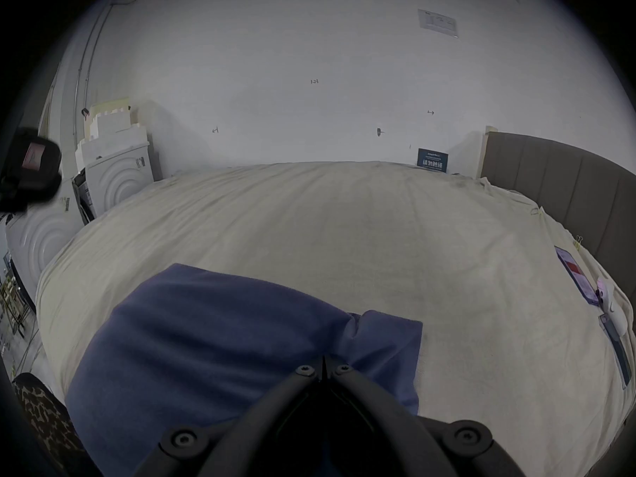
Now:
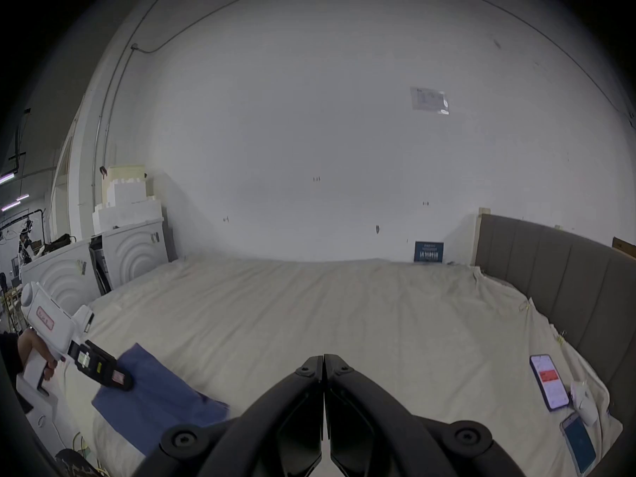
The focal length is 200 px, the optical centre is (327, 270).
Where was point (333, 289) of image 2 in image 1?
[332, 172]
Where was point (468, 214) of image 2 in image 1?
[474, 131]
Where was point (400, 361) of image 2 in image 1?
[416, 215]
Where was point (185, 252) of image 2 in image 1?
[172, 171]
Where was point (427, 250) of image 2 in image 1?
[431, 159]
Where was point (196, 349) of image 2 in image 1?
[173, 220]
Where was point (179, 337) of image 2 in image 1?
[157, 217]
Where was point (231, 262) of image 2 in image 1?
[221, 169]
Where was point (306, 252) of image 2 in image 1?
[301, 155]
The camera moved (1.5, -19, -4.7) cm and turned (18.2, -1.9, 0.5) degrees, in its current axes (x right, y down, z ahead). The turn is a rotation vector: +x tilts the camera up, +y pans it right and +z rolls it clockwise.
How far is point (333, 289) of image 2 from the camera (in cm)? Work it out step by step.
In image 1: (332, 172)
Lens distortion: too large to triangulate
Estimated depth ≈ 74.2 cm
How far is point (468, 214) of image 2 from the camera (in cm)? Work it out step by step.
In image 1: (474, 131)
Lens distortion: too large to triangulate
Estimated depth ≈ 94.0 cm
